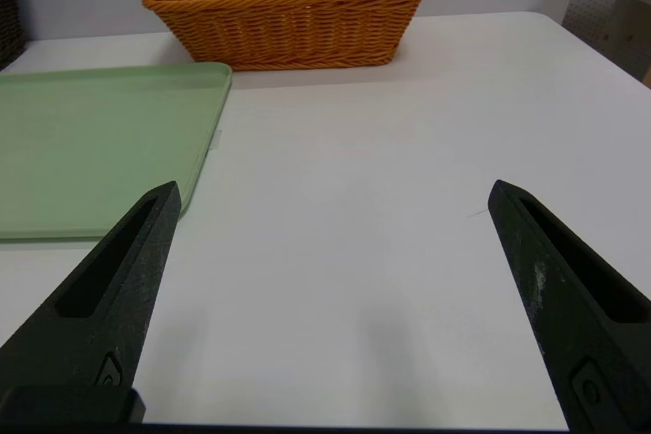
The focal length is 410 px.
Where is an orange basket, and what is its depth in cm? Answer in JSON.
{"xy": [254, 26], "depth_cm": 41.2}
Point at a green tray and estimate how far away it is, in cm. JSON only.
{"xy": [32, 151], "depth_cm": 35.8}
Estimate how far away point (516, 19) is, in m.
0.538
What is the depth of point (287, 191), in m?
0.298
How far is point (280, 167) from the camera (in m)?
0.322
